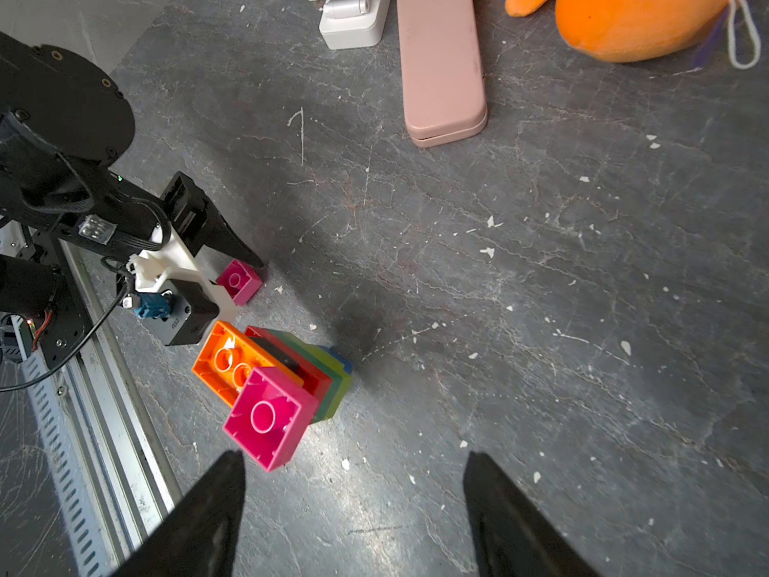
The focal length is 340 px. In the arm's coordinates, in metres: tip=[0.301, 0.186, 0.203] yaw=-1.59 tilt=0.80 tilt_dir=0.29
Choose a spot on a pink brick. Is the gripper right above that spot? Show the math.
Pink brick: pixel (272, 411)
Spot straight below the gripper: (434, 412)
Error right in the picture ≈ -0.059 m
Error up in the picture ≈ 0.009 m
Picture right, in the arm's axes = (cos(yaw), sin(yaw)) = (cos(-1.59), sin(-1.59)) = (-0.019, -1.000)
Picture up, in the arm's axes = (-sin(yaw), cos(yaw)) = (1.000, -0.019)
Move = error right * picture right + error up * picture up = -0.059 * (-0.019, -1.000) + 0.009 * (1.000, -0.019) = (0.010, 0.059) m
Goal = tip + move = (0.301, 0.186) + (0.010, 0.059) = (0.311, 0.245) m
Distance to move = sqrt(0.010^2 + 0.059^2) = 0.060 m
Lined up (within 0.02 m)? 0.060 >= 0.02, so no
